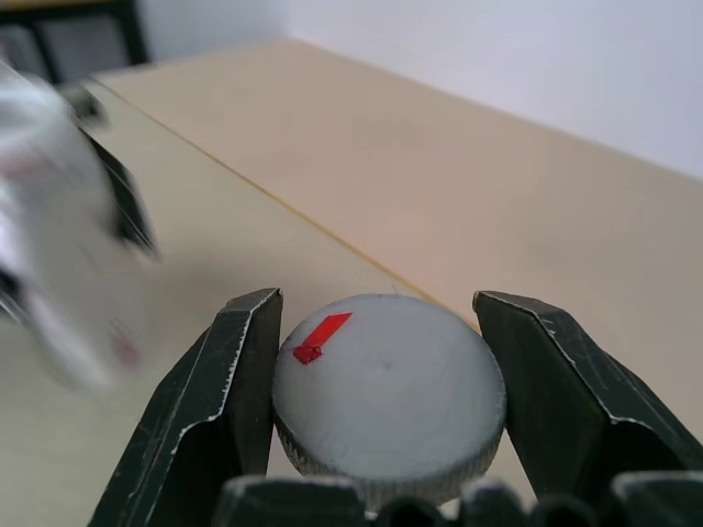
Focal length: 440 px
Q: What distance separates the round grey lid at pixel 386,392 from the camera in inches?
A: Depth: 3.1 inches.
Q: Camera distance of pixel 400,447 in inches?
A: I'd estimate 2.8 inches.
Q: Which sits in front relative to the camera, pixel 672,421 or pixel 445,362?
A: Looks like pixel 672,421.
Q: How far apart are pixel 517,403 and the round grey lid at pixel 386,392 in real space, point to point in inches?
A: I get 0.9 inches.
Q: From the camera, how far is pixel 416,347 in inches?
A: About 3.4 inches.
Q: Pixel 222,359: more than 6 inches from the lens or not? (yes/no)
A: No.
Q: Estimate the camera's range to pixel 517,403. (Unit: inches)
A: Estimated at 3.1 inches.
